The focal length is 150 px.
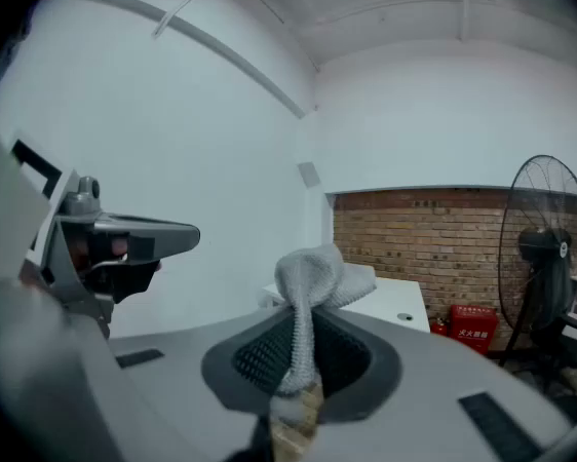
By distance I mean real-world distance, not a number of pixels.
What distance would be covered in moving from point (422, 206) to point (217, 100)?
157.1 cm

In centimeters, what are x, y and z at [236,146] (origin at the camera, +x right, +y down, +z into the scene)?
(-30.4, -48.4, 81.5)

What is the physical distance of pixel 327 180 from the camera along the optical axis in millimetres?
1313

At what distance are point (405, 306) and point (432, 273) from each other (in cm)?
66.8

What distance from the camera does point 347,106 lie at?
3.797ft

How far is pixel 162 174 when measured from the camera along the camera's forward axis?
0.539 meters

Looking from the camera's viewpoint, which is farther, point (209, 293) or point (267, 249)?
point (267, 249)

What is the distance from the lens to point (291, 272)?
0.115 meters

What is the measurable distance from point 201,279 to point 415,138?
164.1 centimetres

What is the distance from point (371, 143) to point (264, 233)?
1095mm

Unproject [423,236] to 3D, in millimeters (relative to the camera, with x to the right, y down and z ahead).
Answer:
(1039, 45, 948)

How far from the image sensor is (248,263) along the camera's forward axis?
0.897 metres

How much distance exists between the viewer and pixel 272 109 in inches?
40.12

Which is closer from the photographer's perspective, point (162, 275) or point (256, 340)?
point (256, 340)

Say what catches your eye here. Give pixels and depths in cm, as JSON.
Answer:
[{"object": "cloth", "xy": [310, 297], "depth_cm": 10.2}]

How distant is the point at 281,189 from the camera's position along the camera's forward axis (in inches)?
44.22

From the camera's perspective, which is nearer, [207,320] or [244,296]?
[207,320]

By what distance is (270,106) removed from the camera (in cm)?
100.2
